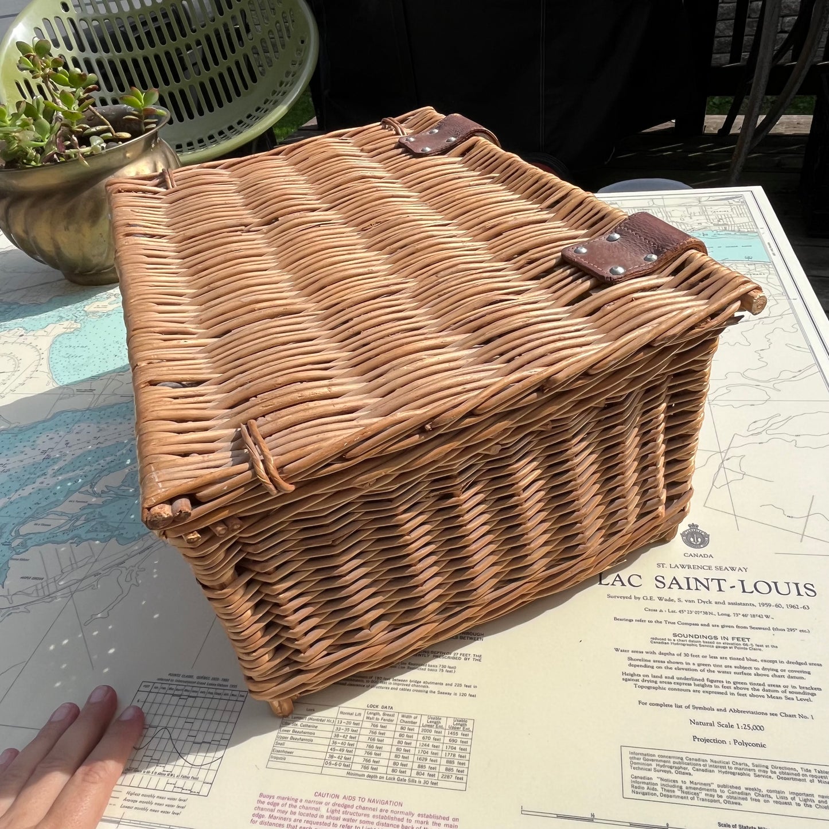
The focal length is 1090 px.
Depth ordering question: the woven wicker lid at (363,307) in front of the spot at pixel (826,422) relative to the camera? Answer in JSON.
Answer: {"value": true}
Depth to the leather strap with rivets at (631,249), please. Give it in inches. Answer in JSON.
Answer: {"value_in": 23.4}
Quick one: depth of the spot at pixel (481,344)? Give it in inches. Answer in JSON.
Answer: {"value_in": 21.8}
